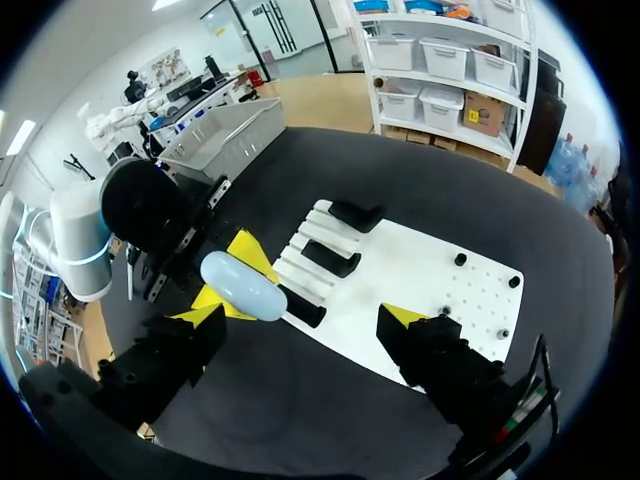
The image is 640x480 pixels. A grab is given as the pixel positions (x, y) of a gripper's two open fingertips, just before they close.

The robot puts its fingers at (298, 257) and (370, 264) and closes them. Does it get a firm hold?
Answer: Yes

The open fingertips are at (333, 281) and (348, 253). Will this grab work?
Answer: Yes

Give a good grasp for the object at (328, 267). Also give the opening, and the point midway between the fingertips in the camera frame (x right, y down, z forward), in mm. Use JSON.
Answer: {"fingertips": [[322, 280], [342, 247]], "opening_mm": 43, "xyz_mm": [27, 33, 225]}

